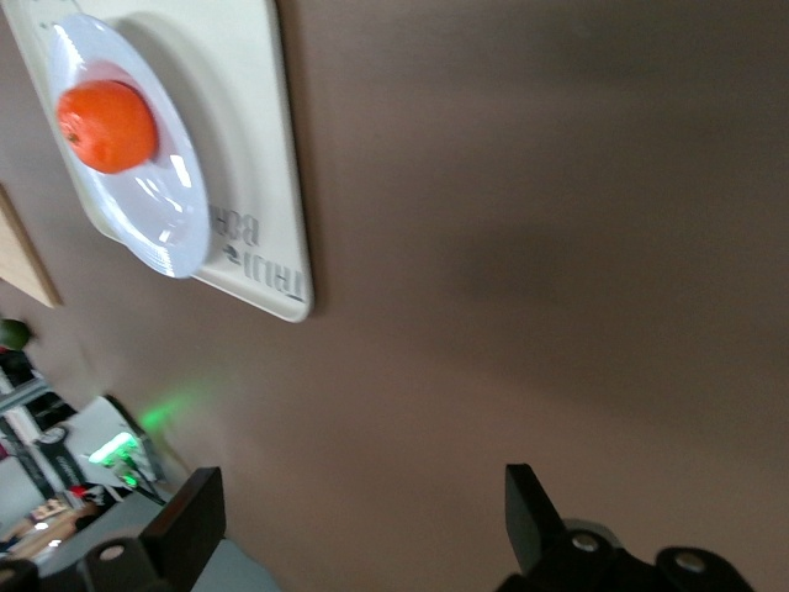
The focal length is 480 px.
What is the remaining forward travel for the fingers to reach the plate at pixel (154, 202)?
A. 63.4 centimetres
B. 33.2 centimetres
B

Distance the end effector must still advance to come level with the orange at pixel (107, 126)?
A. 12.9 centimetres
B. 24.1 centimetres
B

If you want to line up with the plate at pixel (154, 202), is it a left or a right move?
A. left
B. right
A

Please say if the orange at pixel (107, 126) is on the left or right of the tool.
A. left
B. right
A

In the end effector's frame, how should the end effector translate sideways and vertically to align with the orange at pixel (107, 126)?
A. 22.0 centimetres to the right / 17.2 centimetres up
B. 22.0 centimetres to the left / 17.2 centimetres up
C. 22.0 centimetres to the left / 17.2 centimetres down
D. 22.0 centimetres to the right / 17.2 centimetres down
B

